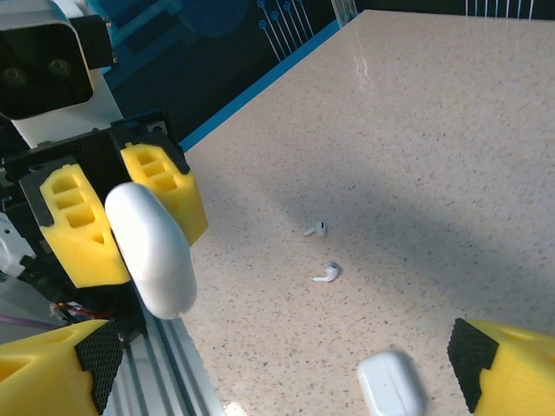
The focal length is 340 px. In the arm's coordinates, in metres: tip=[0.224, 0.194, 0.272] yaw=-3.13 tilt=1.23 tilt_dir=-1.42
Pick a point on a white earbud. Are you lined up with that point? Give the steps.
White earbud: pixel (332, 268)
Spot straight below the gripper: below the picture
Offset right in the picture ≈ -0.038 m
Offset up in the picture ≈ 0.180 m
Picture right, in the arm's axes = (cos(yaw), sin(yaw)) = (cos(-3.13), sin(-3.13)) = (-1.000, -0.012)
Picture up, in the arm's axes = (-sin(yaw), cos(yaw)) = (0.012, -1.000)
Move = offset right × picture right + offset up × picture up = -0.038 × (-1.000, -0.012) + 0.180 × (0.012, -1.000) = (0.040, -0.180) m
Goal = tip + move = (0.224, 0.194) + (0.040, -0.180) = (0.264, 0.014) m
Length of the move = √(0.040² + (-0.180)²) = 0.184 m
Lined up (within 0.02 m)? 0.184 ≥ 0.02, so no
